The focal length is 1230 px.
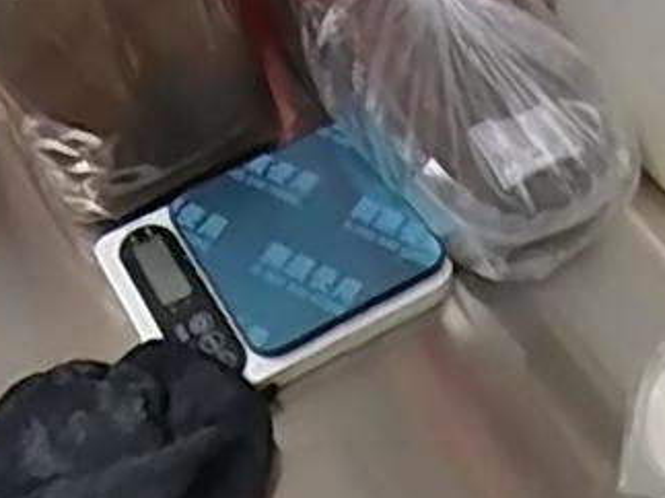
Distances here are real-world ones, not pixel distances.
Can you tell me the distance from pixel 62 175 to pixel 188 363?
0.437 ft

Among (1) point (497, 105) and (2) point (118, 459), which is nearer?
(2) point (118, 459)

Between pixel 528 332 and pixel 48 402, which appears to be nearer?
pixel 48 402

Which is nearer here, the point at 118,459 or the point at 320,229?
the point at 118,459

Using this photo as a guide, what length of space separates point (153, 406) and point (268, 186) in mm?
155

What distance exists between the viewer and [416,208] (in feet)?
2.342

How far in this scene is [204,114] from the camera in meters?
0.742

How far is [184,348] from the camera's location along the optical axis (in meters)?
0.693

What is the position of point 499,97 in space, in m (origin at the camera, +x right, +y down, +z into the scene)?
(0.096, -0.087, 0.703)

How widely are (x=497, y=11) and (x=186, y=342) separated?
0.260 m

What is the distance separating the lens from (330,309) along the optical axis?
2.272ft

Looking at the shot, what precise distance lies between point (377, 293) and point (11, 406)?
0.208 metres

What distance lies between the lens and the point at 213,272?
0.707m

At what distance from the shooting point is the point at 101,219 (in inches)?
29.66

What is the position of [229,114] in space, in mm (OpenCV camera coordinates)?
(-62, -81, 749)

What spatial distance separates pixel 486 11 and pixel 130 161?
0.746 feet

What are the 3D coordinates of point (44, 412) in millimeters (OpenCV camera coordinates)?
(-149, 85, 648)

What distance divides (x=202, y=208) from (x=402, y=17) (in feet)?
0.530

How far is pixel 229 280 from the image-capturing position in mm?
703

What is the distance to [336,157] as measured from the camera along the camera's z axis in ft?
2.439

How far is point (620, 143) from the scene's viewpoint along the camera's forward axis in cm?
70.7
